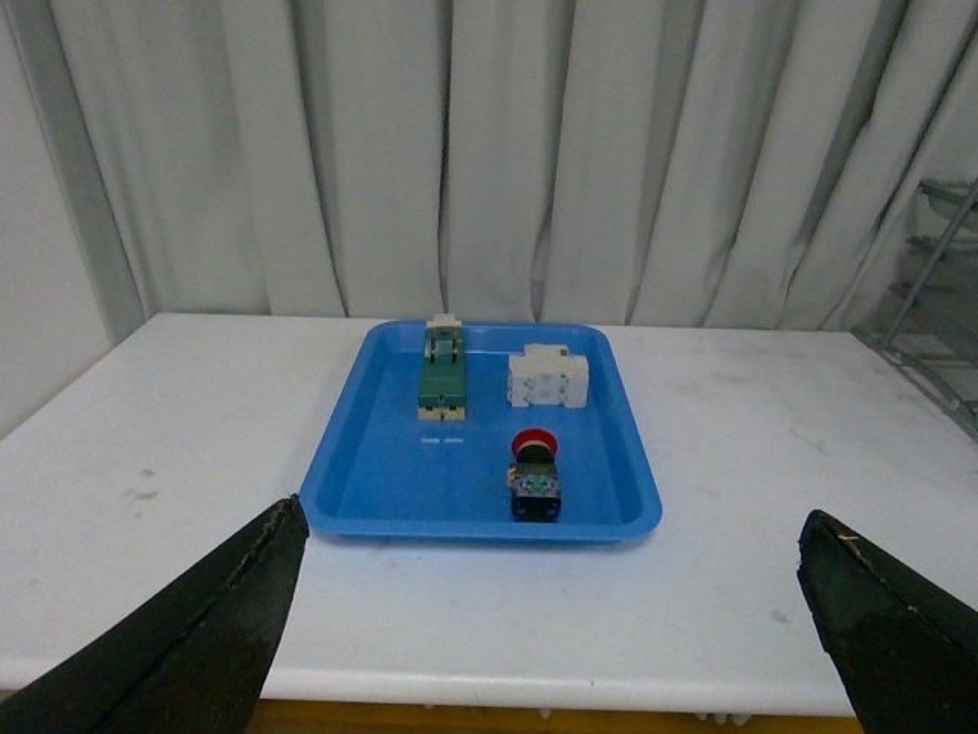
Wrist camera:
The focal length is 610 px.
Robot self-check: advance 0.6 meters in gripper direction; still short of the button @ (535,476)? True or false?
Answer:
false
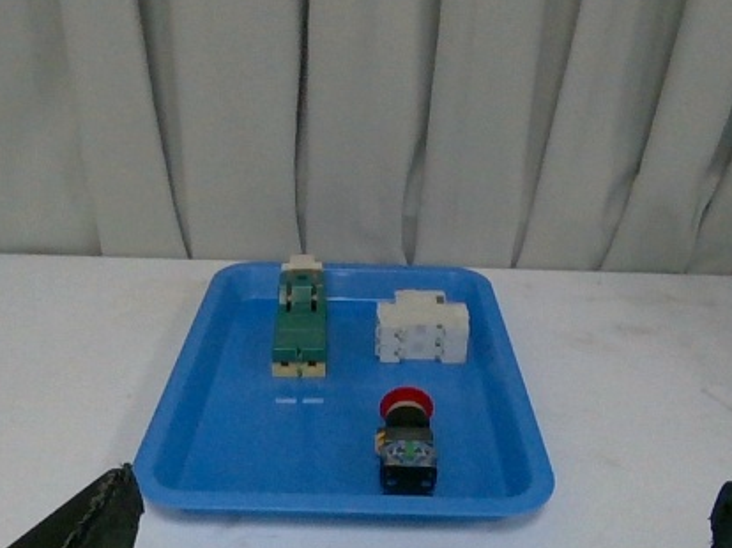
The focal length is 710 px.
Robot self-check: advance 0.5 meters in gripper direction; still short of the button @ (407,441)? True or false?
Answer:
false
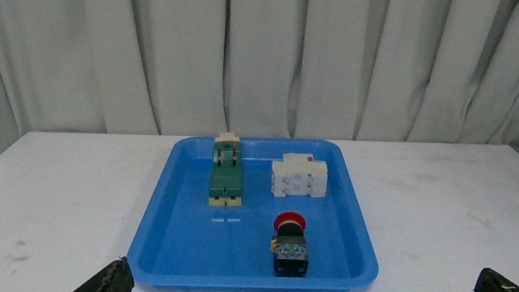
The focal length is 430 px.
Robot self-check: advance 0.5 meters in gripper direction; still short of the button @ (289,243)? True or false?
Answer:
false
